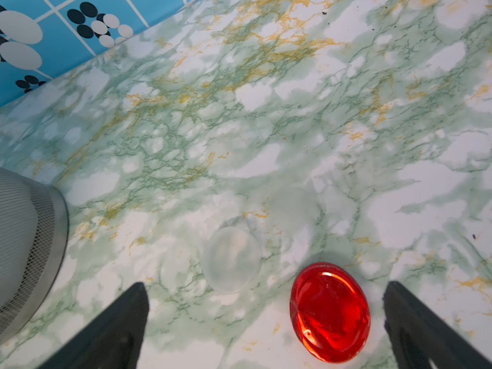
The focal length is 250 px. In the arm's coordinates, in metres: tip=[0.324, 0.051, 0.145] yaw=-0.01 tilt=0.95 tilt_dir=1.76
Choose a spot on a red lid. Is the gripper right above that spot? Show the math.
Red lid: pixel (329, 312)
Spot straight below the gripper: (301, 291)
Error right in the picture ~ 0.021 m
Error up in the picture ~ -0.014 m
Picture right, in the arm's axes = (cos(yaw), sin(yaw)) = (cos(-0.01), sin(-0.01)) = (1.000, -0.010)
Picture up, in the arm's axes = (-sin(yaw), cos(yaw)) = (0.010, 1.000)
Move = error right * picture right + error up * picture up = 0.021 * (1.000, -0.010) + (-0.014) * (0.010, 1.000) = (0.021, -0.014) m
Target = tip + move = (0.324, 0.051) + (0.021, -0.014) = (0.345, 0.037) m
Length of the move = sqrt(0.021**2 + (-0.014)**2) = 0.025 m
Lined up (within 0.02 m)? 0.025 >= 0.02, so no
